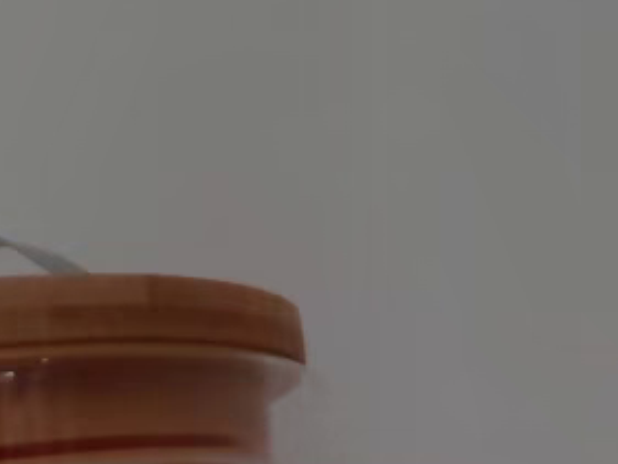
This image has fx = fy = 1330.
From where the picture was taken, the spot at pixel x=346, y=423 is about 395 millimetres away.
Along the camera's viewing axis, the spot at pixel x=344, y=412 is 396 millimetres out.
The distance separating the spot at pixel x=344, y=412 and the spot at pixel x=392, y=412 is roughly 15 millimetres.
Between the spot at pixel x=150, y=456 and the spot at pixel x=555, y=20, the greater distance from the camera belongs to the spot at pixel x=555, y=20.
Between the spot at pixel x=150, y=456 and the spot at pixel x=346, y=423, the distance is 154 millimetres.
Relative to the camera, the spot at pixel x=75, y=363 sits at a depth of 233 millimetres.
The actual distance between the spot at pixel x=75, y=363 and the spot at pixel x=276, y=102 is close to 193 millimetres.
